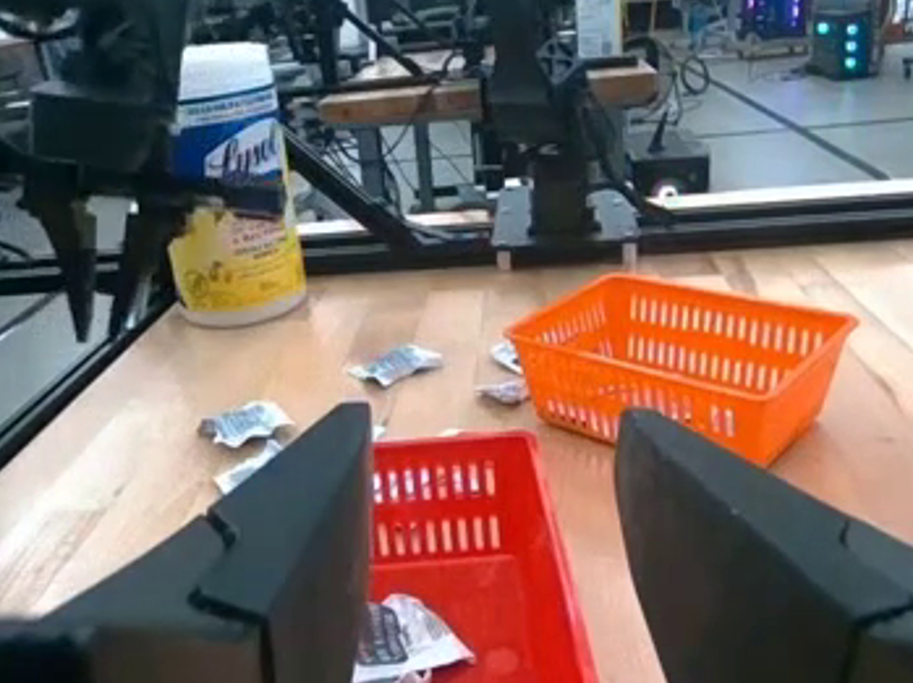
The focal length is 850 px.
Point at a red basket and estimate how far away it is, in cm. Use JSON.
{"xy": [720, 359], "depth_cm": 54.4}
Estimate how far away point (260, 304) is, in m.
0.74
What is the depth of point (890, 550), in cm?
6.7
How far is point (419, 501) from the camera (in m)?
0.39
